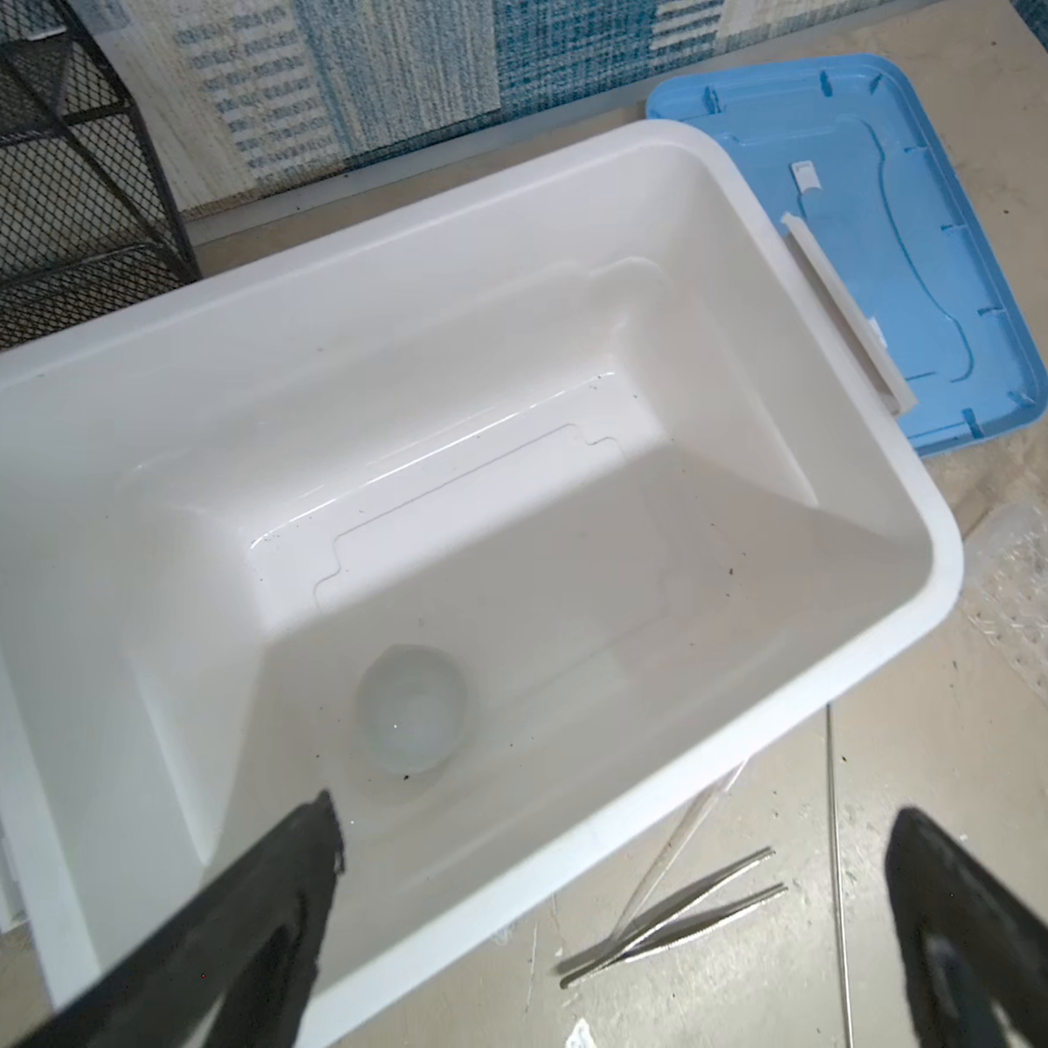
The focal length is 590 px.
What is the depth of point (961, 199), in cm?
48.4
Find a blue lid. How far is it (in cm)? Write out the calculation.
Position in the image: (895, 245)
Edges: (752, 66), (1037, 419)
Span in the image = √((1037 − 752)² + (419 − 66)²) = 454 px
Physical span ≈ 35.5 cm
Distance = focal length × physical span / span in the image = 590 × 35.5 / 454 = 46.1 cm
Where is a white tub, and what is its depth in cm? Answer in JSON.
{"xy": [389, 237], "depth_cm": 23.6}
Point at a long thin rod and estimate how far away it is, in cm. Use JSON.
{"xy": [836, 863], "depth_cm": 36.0}
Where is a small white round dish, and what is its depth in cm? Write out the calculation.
Position in the image: (410, 713)
Edges: (355, 706), (466, 718)
Span in the image = √((466 − 355)² + (718 − 706)²) = 112 px
Physical span ≈ 6.4 cm
Distance = focal length × physical span / span in the image = 590 × 6.4 / 112 = 33.7 cm
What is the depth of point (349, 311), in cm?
25.5
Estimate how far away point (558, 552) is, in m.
0.382
